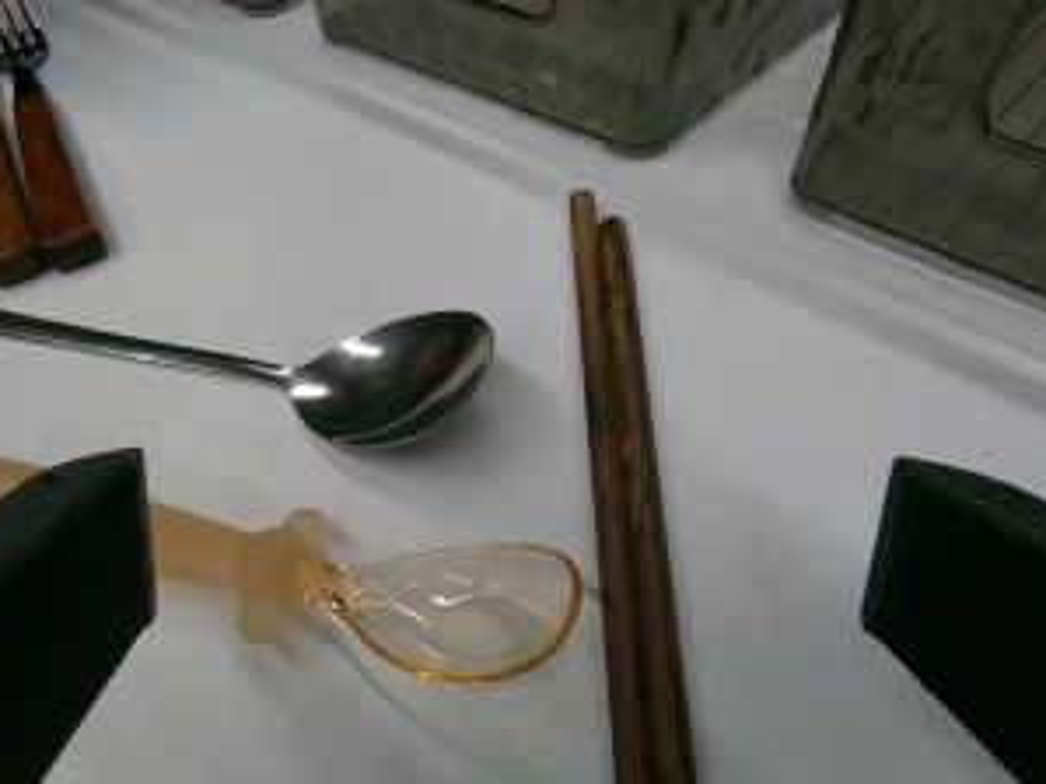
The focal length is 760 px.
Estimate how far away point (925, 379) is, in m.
0.160
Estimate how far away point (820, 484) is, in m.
0.146
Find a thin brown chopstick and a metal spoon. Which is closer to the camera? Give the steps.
Thin brown chopstick: pixel (638, 607), depth ~ 13.2 cm
Metal spoon: pixel (397, 376), depth ~ 15.4 cm
Comparison: 13.2 < 15.4
Closer: thin brown chopstick
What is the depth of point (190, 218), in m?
0.222
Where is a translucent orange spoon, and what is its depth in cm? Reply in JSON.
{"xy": [463, 614], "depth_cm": 13.4}
